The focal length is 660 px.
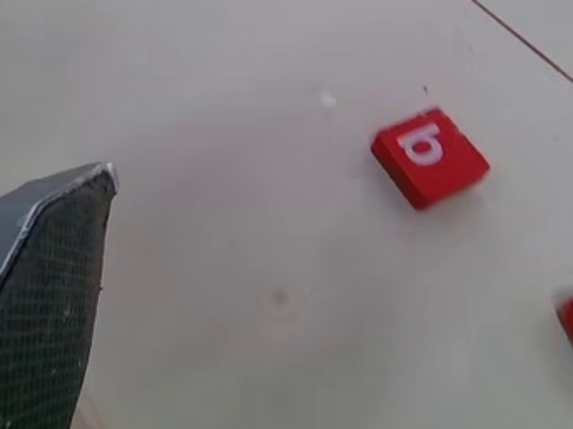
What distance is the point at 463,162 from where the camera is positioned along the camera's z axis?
226 mm

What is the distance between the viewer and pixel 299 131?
0.734 ft

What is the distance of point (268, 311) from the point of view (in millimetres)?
188

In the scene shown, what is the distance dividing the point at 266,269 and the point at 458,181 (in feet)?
0.24

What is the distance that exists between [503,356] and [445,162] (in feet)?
0.21

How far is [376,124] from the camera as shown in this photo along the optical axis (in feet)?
0.76

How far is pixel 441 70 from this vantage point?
0.26 metres

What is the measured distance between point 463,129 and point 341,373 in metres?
0.11

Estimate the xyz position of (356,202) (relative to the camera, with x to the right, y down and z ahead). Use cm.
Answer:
(2.2, -0.4, 21.4)

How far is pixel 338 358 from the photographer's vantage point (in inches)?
7.33

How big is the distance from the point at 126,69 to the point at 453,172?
0.12m

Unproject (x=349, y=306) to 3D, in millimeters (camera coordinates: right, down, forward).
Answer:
(18, 26, 195)

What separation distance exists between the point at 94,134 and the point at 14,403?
14.6 cm

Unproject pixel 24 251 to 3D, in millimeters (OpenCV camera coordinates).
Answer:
(-28, 4, 70)

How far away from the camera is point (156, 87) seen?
0.22 meters

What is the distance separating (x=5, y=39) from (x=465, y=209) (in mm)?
164

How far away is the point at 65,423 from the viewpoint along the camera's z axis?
0.263 ft

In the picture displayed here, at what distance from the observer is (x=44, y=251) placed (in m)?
0.07
